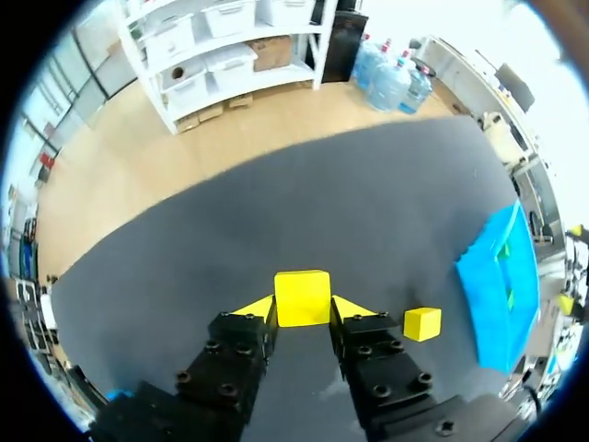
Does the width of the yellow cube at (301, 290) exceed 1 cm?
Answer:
Yes.
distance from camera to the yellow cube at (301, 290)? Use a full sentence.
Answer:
The camera is separated from the yellow cube at (301, 290) by 4 in.
